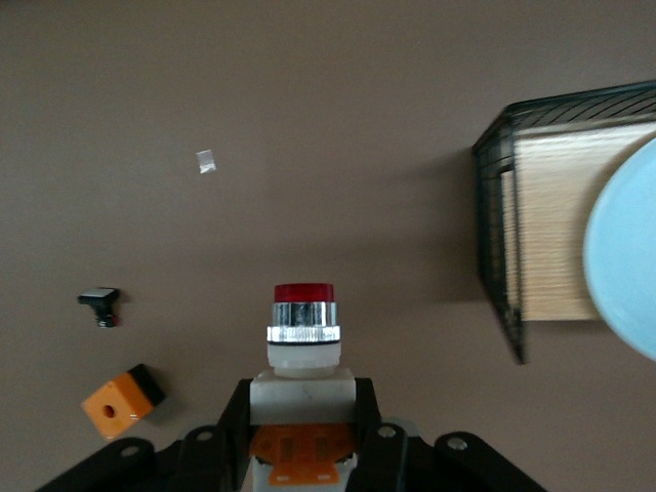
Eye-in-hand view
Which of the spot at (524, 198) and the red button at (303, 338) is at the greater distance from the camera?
The spot at (524, 198)
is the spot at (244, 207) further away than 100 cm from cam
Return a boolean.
False
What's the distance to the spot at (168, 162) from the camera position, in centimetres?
56.3 cm
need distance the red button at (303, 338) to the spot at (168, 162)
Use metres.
0.492 m
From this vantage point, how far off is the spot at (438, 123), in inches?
18.1 in
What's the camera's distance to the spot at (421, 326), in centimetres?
50.7 cm
